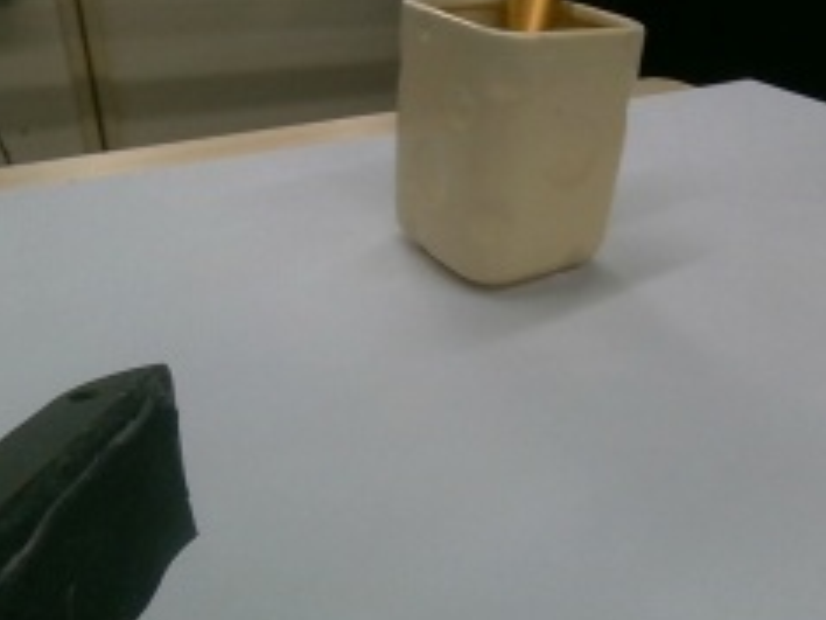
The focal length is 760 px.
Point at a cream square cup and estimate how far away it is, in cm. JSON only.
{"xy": [512, 99], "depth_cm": 28.4}
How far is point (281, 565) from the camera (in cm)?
20.2
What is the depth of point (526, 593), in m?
0.201
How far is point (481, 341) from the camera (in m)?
0.301
